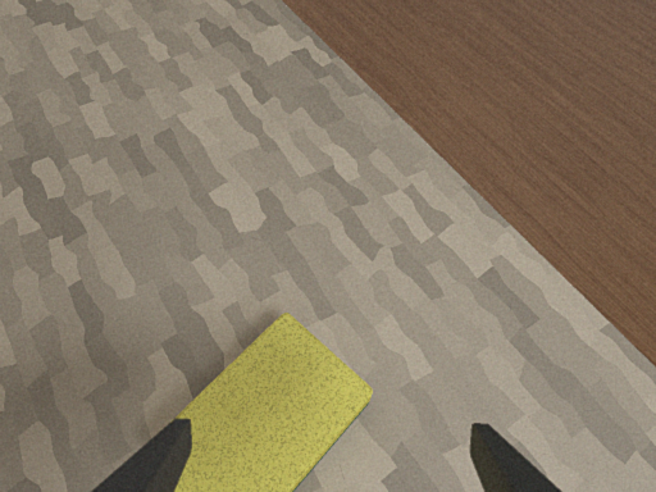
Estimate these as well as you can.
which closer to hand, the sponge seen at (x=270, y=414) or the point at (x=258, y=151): sponge seen at (x=270, y=414)
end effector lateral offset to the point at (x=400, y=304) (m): 0.04 right
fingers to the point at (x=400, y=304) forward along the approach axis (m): 0.17
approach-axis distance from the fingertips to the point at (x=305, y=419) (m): 0.10
